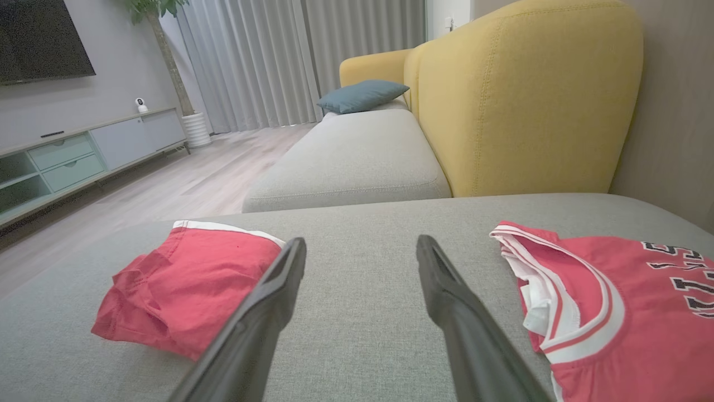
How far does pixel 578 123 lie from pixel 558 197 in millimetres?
159

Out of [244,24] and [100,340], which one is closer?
[100,340]

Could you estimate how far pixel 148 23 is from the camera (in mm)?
2827

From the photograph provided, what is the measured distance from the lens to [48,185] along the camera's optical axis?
1695 millimetres

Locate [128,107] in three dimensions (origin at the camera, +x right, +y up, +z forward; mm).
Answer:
(-2247, 1136, 2606)

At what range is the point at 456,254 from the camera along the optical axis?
0.331 meters

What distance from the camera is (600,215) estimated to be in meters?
0.385

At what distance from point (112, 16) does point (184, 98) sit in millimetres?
907

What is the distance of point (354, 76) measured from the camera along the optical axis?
8.709ft

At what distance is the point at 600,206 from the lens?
419 millimetres

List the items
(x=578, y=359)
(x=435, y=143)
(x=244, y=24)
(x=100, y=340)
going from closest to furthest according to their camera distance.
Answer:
(x=578, y=359) < (x=100, y=340) < (x=435, y=143) < (x=244, y=24)

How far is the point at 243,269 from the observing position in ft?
0.965

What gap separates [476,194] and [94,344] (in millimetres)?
672

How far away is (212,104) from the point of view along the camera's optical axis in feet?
12.380

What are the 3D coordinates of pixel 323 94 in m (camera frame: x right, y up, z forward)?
(-0.449, 1.699, 3.595)

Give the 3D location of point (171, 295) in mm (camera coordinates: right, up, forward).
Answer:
(-184, -72, 268)

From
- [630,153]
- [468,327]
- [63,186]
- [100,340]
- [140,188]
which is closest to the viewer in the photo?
[468,327]

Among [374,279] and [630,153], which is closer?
[374,279]

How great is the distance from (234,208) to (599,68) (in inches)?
60.83

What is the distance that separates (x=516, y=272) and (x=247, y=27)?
4.145 m

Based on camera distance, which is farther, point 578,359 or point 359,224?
point 359,224

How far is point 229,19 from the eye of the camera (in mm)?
3245

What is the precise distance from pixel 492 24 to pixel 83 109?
313.3cm
